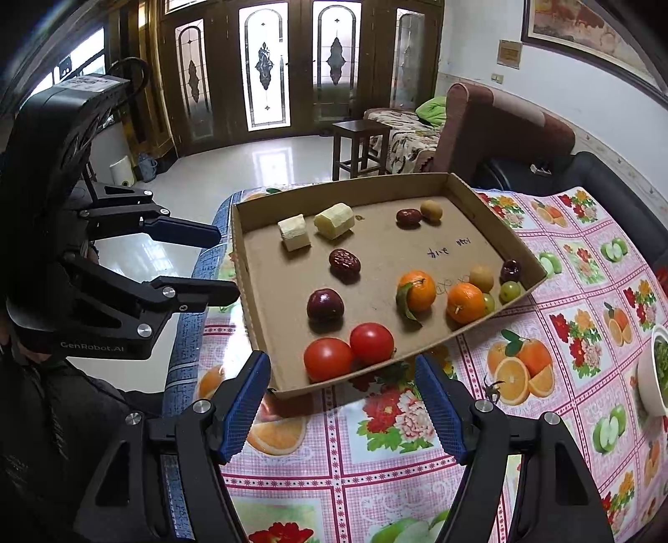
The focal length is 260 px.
How wide does the hand have to open to take the dark maroon fruit @ (325,304), in millimetres?
=> 29 mm
what is distance of the green fruit @ (511,289) to the camera
Measure in millimetres.
=> 224 mm
Measure how far the fruit-and-flower print cloth @ (349,463) and the green fruit @ (511,289) are from each other. Measure in millimetres.
=> 222 mm
